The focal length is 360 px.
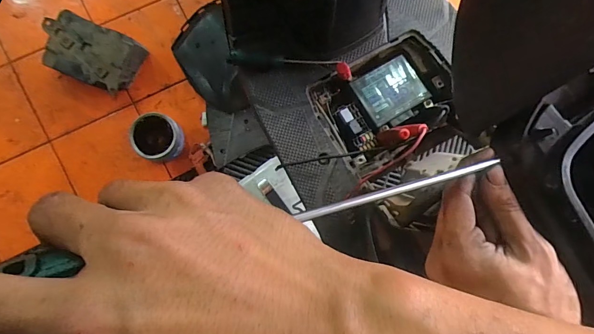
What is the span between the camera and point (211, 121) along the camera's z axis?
848 mm

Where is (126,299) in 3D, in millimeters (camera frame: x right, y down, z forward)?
(-50, 39, 106)

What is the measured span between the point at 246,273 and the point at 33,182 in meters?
0.901

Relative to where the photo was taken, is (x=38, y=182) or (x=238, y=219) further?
(x=38, y=182)

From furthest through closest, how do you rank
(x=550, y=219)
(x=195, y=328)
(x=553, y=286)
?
1. (x=550, y=219)
2. (x=553, y=286)
3. (x=195, y=328)

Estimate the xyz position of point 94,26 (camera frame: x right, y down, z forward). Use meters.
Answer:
(-0.454, -0.316, 0.811)

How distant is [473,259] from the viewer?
0.746 feet

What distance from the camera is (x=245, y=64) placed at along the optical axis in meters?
0.555

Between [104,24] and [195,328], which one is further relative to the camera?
[104,24]

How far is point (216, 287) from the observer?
0.373ft

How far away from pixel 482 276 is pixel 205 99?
75.0 cm

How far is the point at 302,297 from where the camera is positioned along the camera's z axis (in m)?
0.122

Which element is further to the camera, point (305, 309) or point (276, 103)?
point (276, 103)

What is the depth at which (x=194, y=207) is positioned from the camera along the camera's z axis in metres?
0.127

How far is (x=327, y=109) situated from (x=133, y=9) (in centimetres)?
58.0

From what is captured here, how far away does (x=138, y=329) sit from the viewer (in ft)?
0.342

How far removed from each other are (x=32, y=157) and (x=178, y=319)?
96.7 centimetres

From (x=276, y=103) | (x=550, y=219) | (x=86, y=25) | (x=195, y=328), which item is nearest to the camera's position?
(x=195, y=328)

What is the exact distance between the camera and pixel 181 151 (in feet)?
2.741

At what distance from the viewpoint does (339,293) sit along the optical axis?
0.124m

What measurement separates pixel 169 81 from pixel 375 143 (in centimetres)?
54.0

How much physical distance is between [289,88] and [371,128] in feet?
0.491

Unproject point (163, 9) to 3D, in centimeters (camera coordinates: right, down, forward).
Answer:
(-32.6, -38.5, 88.1)
